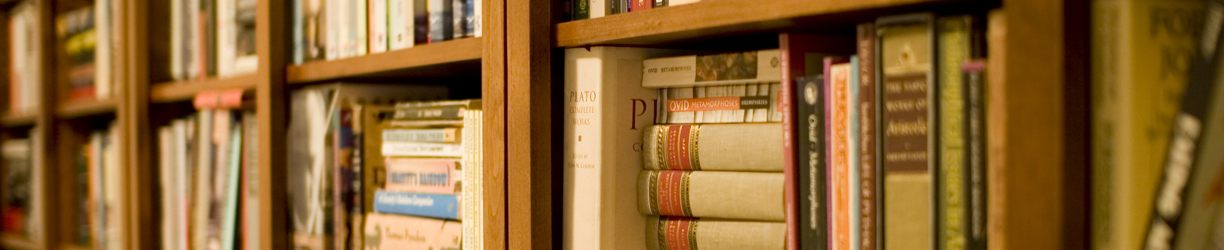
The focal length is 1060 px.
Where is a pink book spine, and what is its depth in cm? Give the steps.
Pixel: (423, 174)
Edge pixels: (387, 174), (460, 177)
Size in pixels = sqrt((460 - 387)^2 + (177 - 174)^2) = 73 px
Real size: about 14.7 cm
Distance = focal length * real size / size in pixels = 1060 * 14.7 / 73 = 213.5 cm
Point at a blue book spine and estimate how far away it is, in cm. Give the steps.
Pixel: (418, 205)
Edge pixels: (375, 201), (458, 207)
Size in pixels = sqrt((458 - 375)^2 + (207 - 201)^2) = 83 px
Real size: about 16.8 cm
Distance = focal length * real size / size in pixels = 1060 * 16.8 / 83 = 214.6 cm
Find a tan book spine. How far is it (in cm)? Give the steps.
Pixel: (714, 147)
Edge pixels: (641, 148), (781, 147)
Size in pixels = sqrt((781 - 641)^2 + (148 - 147)^2) = 140 px
Real size: about 22.4 cm
Distance = focal length * real size / size in pixels = 1060 * 22.4 / 140 = 169.6 cm
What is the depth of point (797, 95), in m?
1.581
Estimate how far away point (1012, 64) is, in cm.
128.5
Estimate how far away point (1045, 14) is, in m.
1.259
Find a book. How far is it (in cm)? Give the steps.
Pixel: (711, 194)
Edge pixels: (638, 191), (781, 197)
Size in pixels = sqrt((781 - 638)^2 + (197 - 191)^2) = 143 px
Real size: about 22.9 cm
Distance = focal length * real size / size in pixels = 1060 * 22.9 / 143 = 169.7 cm
